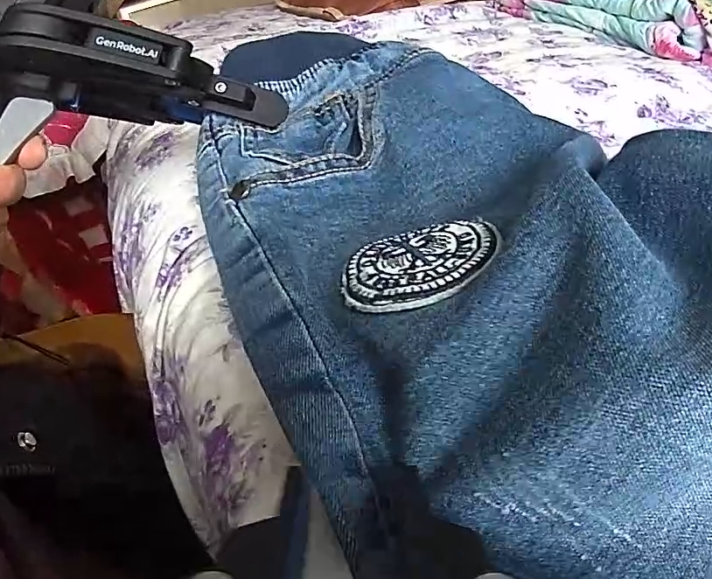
Question: Distance, the spot at pixel column 390, row 358 to the spot at pixel column 531, row 50 (millimeters)?
Answer: Looks like 510 mm.

Question: distance camera the spot at pixel column 164, row 242
[millimeters]
Answer: The camera is 288 mm from the spot at pixel column 164, row 242.

Question: How much distance separates the camera from the spot at pixel column 531, row 50 (millimeters)?
Answer: The camera is 524 mm from the spot at pixel column 531, row 50.

Question: I want to know how far the spot at pixel column 314, row 297 is from the camera. [millimeters]
Answer: 167 mm, roughly.

